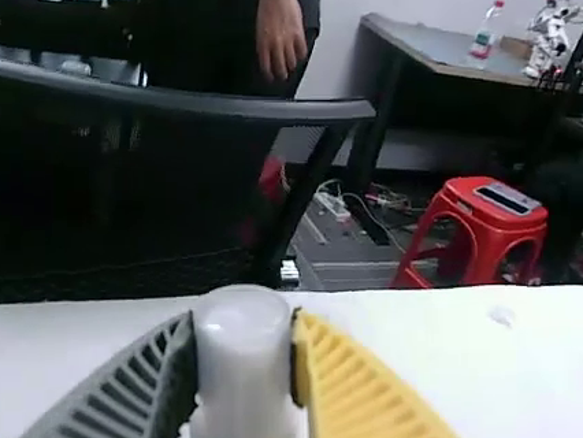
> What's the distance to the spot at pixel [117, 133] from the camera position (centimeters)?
Around 62.0 cm.
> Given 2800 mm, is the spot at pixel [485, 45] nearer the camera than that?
Yes.
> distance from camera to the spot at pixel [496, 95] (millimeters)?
Around 2285 mm.
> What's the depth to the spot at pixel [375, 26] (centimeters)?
Around 205.6 cm.
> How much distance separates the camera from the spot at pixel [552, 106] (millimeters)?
Around 1937 mm.
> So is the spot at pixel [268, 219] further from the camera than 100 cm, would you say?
No.
